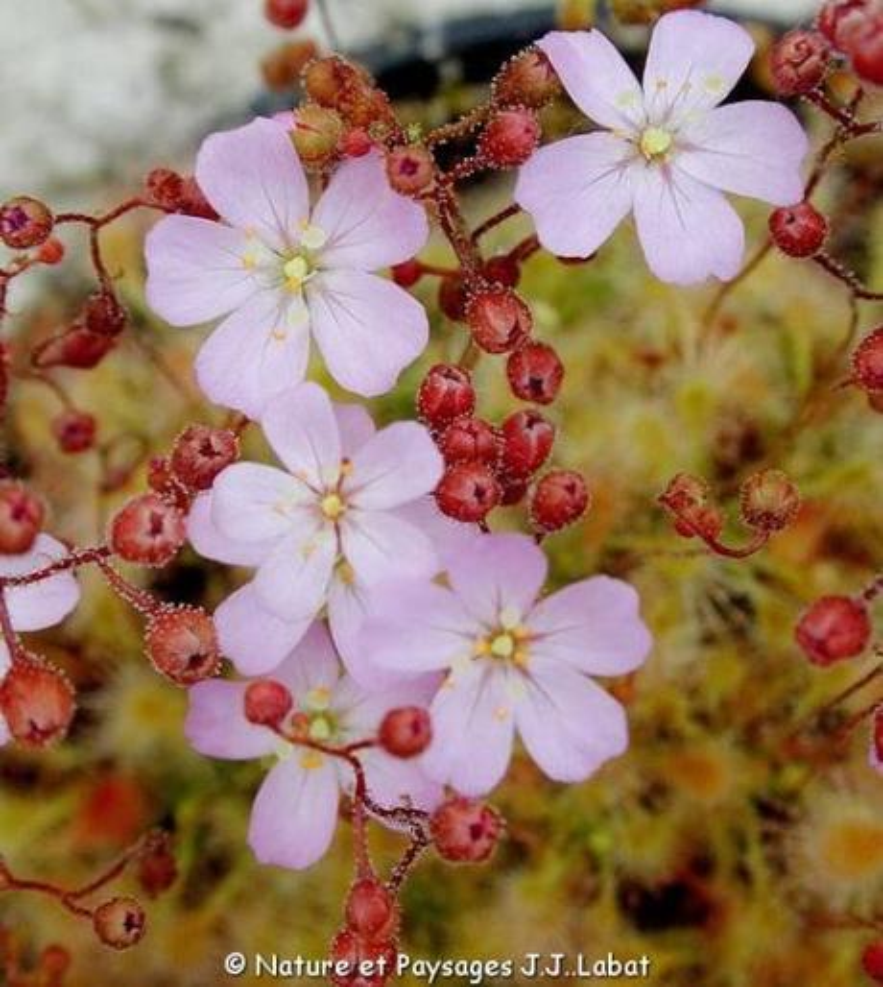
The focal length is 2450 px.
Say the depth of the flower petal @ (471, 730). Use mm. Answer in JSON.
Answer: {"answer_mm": 123}
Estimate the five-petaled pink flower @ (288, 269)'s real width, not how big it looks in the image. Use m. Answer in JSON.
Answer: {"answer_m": 0.015}
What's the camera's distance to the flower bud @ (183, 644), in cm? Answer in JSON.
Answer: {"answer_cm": 11.8}
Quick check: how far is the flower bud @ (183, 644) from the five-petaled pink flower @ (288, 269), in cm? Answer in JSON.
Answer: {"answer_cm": 2.5}
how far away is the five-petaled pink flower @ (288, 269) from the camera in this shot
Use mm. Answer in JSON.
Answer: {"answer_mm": 133}
